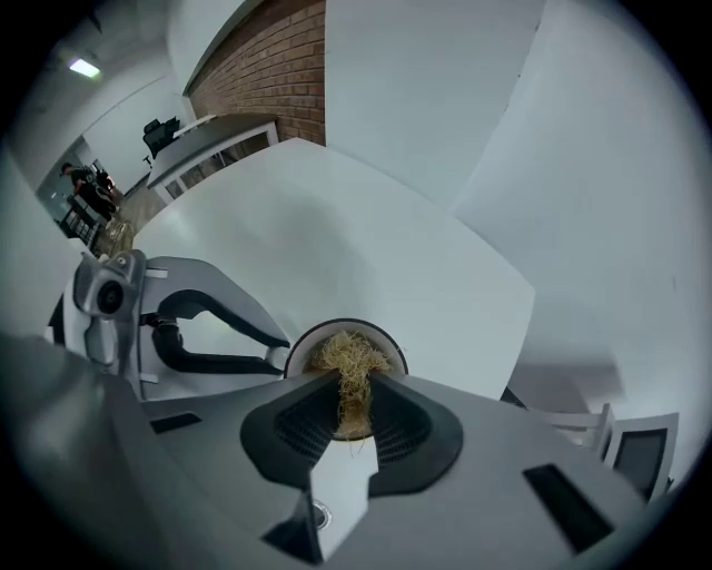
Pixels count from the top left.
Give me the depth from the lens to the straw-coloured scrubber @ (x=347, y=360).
10.7 centimeters
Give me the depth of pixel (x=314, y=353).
11.4 centimeters
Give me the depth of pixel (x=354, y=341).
11.5 centimeters
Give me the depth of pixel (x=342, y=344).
11.4 centimeters
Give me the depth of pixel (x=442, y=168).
26.6 centimeters
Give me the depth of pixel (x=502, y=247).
28.5 centimeters
